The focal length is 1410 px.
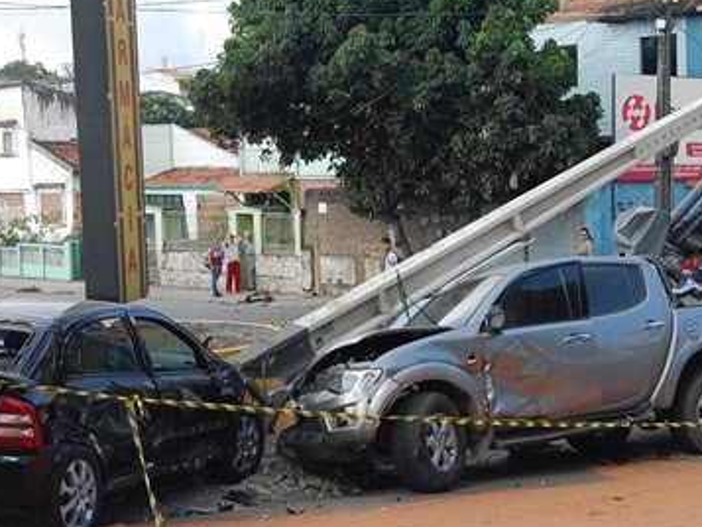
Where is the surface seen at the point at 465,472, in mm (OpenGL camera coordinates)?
(956, -1757, -11781)

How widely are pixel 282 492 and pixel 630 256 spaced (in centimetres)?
379

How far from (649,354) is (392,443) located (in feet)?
8.55

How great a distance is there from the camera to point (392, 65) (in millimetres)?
29870

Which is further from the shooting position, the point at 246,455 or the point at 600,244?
the point at 600,244

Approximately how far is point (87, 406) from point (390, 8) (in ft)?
74.3

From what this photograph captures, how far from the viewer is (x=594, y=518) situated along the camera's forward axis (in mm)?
9476

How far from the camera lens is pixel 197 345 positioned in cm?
1082

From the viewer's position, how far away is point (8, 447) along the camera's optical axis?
8579 millimetres

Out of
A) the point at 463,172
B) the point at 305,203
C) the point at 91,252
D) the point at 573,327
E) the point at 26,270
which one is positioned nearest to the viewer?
the point at 573,327

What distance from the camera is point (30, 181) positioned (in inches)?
2222

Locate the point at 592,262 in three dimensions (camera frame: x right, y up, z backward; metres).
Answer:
(2.04, 0.01, -11.89)

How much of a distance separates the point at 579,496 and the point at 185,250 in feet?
111

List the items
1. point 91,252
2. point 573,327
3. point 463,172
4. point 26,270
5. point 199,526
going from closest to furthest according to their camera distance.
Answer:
point 199,526 < point 573,327 < point 91,252 < point 463,172 < point 26,270

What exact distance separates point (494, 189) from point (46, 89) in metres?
30.8

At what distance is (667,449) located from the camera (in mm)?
12600

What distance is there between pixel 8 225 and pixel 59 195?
2.25 meters

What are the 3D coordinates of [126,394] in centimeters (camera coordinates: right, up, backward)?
(-153, -89, -969)

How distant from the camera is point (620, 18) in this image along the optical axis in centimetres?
3482

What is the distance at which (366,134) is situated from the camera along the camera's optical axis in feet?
105

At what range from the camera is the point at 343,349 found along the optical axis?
11024mm

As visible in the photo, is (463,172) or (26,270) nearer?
(463,172)

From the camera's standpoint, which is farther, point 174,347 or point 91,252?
point 91,252
